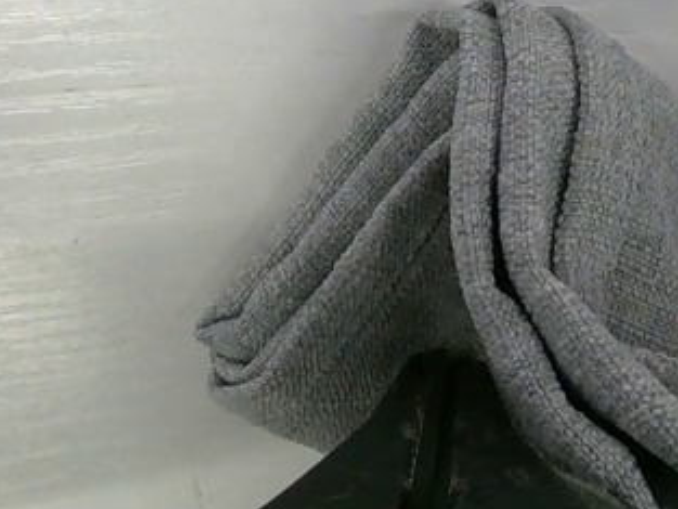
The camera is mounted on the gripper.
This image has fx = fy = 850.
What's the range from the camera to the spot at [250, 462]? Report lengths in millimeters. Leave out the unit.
163

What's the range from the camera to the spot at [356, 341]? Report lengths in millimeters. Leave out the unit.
142

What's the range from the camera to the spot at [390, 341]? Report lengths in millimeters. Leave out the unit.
143

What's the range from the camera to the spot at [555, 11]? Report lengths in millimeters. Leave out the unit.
134

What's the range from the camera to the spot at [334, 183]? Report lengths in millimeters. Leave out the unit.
144

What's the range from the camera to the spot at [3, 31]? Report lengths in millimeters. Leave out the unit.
135

